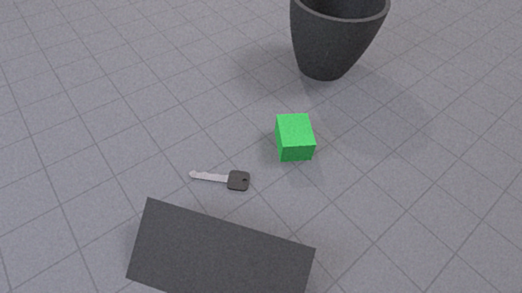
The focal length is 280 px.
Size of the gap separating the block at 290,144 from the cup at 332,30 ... 2.6 inches
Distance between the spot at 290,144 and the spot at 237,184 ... 2.2 inches
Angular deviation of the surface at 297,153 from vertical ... 0°
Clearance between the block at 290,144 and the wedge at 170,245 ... 3.1 inches
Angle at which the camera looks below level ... 53°
